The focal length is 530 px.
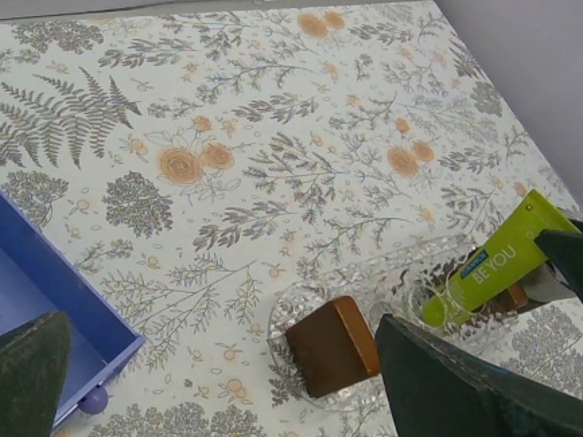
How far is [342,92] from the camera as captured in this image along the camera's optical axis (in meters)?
0.626

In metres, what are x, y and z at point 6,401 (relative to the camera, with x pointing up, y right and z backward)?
(-0.037, -0.058, -0.099)

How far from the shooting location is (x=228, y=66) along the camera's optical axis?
0.564 metres

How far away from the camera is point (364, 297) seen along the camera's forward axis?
49.3 centimetres

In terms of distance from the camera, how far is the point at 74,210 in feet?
1.334

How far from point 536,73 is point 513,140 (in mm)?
119

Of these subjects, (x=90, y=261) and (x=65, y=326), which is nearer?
(x=65, y=326)

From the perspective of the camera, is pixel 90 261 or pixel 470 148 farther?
pixel 470 148

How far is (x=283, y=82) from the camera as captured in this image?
59.0 cm

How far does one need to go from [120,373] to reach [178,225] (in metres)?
0.136

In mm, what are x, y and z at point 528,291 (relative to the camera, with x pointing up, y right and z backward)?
(-63, 201, -472)

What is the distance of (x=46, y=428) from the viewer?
121 mm

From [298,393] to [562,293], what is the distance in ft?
0.777

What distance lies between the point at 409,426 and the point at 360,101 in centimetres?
54.0

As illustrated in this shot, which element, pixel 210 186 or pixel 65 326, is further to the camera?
pixel 210 186

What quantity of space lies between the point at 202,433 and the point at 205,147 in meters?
0.259

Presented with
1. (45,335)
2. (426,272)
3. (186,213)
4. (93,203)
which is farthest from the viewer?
(426,272)

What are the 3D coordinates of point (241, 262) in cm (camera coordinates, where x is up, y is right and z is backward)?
(-3.8, -4.3, -45.2)

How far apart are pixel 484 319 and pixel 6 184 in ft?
1.356

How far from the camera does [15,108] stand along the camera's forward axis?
427mm

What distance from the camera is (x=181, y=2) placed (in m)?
0.603

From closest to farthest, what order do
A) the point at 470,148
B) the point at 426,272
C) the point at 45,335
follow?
the point at 45,335, the point at 426,272, the point at 470,148

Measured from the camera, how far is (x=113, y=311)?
311 millimetres
